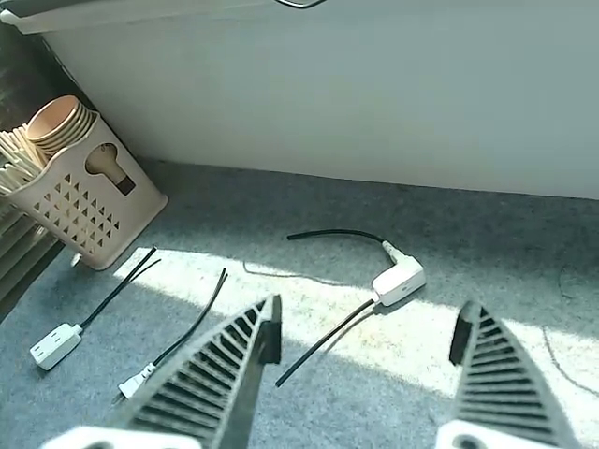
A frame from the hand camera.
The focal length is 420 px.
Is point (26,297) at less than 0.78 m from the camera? Yes.
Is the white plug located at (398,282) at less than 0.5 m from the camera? Yes.
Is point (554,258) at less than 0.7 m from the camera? Yes.
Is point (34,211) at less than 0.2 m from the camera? No.
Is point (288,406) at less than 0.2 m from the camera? No.
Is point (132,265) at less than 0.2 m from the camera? No.
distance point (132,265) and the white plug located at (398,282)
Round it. 0.35 m.
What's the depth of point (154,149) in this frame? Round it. 0.66 m.
